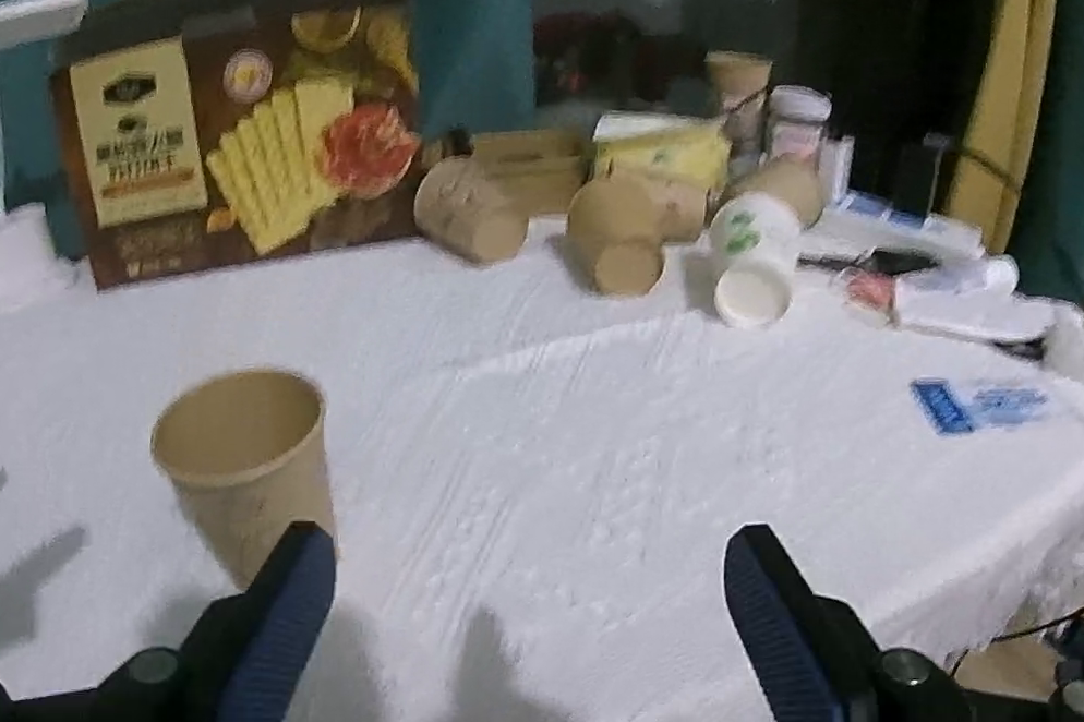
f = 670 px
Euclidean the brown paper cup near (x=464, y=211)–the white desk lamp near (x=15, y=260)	0.45 m
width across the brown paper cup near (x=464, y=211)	0.07 m
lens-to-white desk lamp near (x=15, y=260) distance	0.52 m
